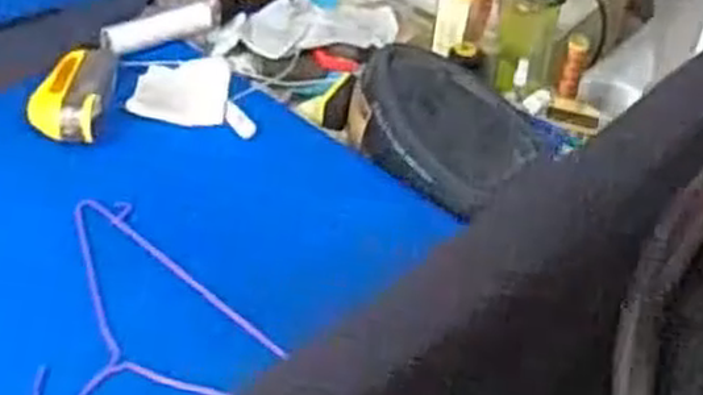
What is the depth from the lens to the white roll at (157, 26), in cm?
142.8
